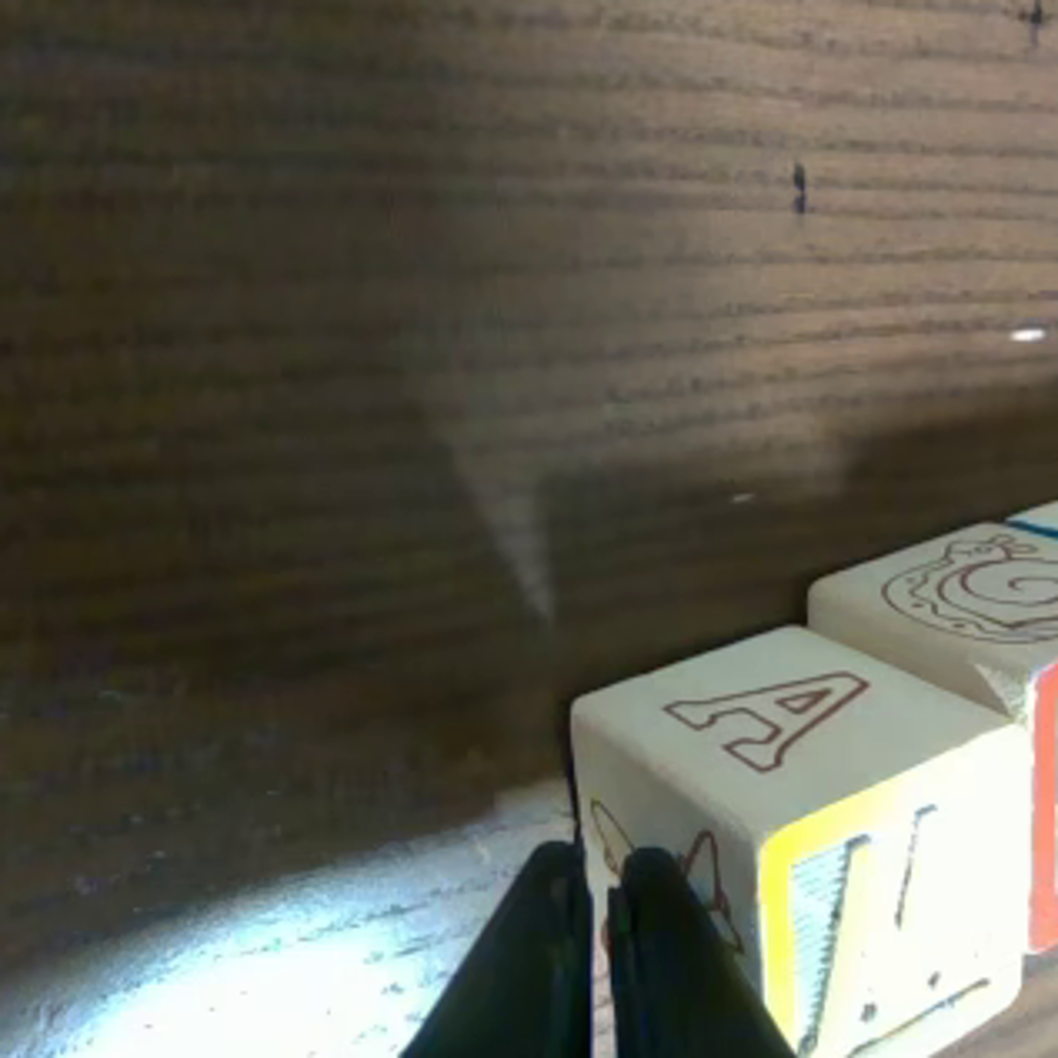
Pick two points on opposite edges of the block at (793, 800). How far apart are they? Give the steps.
Physical span ≈ 4.5 cm
Edges: (646, 675), (1015, 989)
Span in pixels = √((1015 - 646)² + (989 - 675)²) = 485 px
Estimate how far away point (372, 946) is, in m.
0.104
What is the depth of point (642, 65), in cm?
10.1
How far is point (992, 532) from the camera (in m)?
0.131
